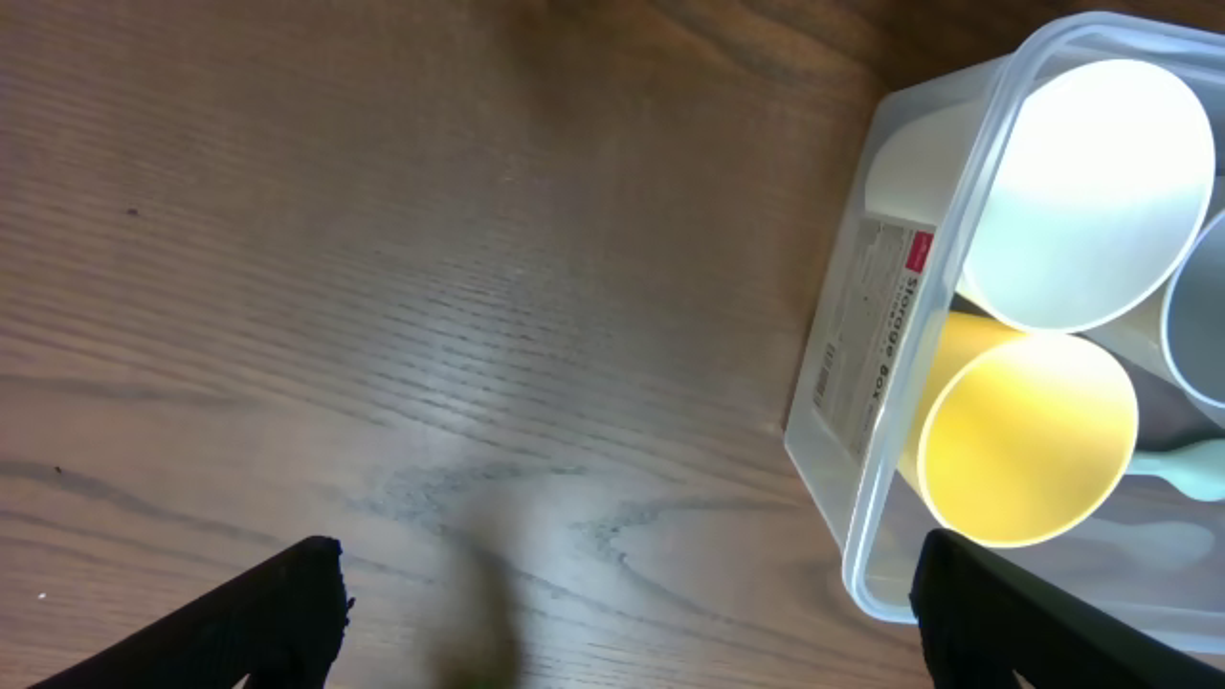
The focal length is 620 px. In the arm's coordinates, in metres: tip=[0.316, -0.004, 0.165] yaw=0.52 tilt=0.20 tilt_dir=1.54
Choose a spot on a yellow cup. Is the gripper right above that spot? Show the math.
Yellow cup: pixel (1024, 431)
Where the gripper would land: (572, 308)
Offset right in the picture ≈ 0.166 m
Offset up in the picture ≈ -0.035 m
Picture right, in the arm's axes = (cos(yaw), sin(yaw)) = (cos(0.52), sin(0.52)) = (0.868, 0.497)
Picture up, in the arm's axes = (-sin(yaw), cos(yaw)) = (-0.497, 0.868)
Move = offset right · picture right + offset up · picture up = 0.166 · (0.868, 0.497) + (-0.035) · (-0.497, 0.868) = (0.161, 0.052) m
New position = tip + move = (0.316, -0.004) + (0.161, 0.052) = (0.477, 0.048) m
Length of the move = √(0.161² + 0.052²) = 0.169 m
Lined up (within 0.02 m)? 0.169 ≥ 0.02, so no
